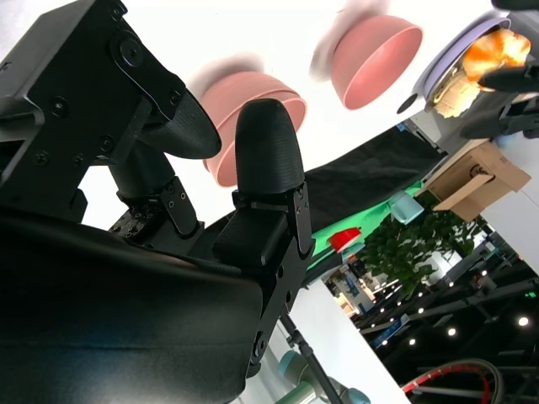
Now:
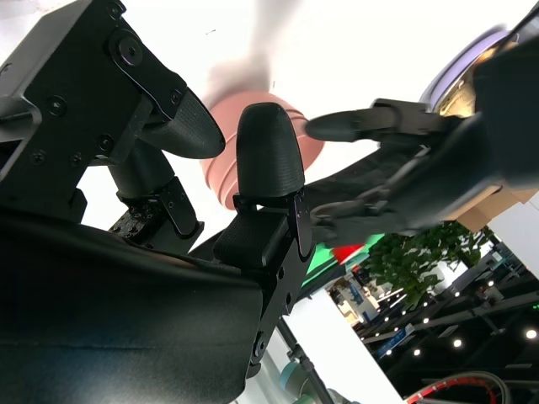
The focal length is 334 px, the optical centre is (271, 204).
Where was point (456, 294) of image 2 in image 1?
[450, 284]
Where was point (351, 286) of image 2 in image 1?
[347, 278]
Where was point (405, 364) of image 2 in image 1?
[401, 354]
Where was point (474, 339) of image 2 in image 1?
[468, 328]
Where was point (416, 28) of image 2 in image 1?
[411, 13]
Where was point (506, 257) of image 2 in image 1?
[499, 247]
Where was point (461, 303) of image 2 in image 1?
[456, 293]
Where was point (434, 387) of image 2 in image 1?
[430, 375]
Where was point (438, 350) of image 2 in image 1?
[433, 339]
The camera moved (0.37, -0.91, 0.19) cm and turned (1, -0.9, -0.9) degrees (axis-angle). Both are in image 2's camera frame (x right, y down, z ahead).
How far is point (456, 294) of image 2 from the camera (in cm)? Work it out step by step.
Same point in image 1: (450, 284)
Lens distortion: small
Without the rotation = (450, 284) rotated by (-1, 0.9, 0.9) degrees = (456, 294)
Shift in x = 456 - 456 = 0 px, too small to triangulate
Depth by eye ≈ 508.9 cm
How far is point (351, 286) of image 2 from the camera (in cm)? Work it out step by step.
Same point in image 1: (347, 278)
Lens distortion: small
Without the rotation = (347, 278) rotated by (-1, 0.9, 0.9) degrees = (352, 286)
Shift in x = 352 - 351 = 1 px, too small to triangulate
Depth by eye ≈ 542.4 cm
